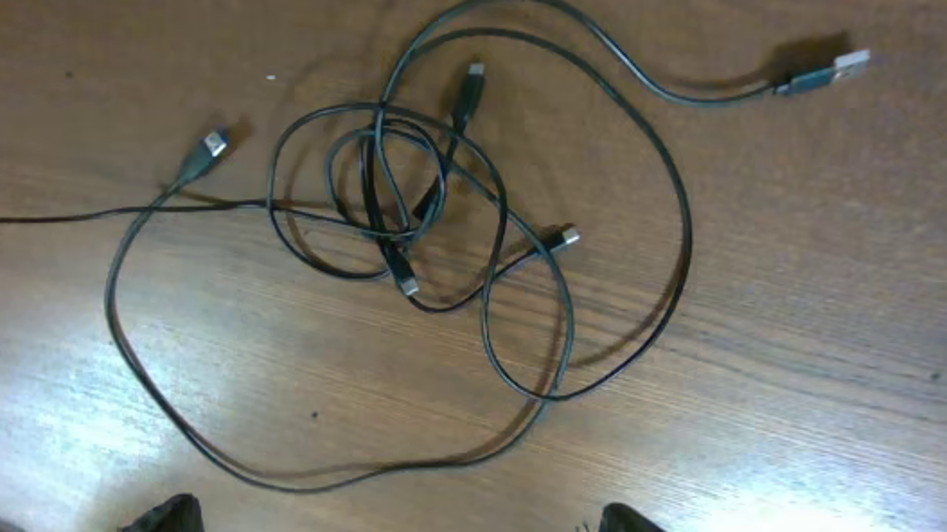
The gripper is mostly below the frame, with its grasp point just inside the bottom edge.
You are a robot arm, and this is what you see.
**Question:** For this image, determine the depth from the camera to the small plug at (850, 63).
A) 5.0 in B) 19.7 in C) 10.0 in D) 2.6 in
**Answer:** C) 10.0 in

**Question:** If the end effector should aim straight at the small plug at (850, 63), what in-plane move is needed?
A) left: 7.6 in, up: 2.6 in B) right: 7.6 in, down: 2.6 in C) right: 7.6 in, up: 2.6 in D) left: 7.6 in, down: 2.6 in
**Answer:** C) right: 7.6 in, up: 2.6 in

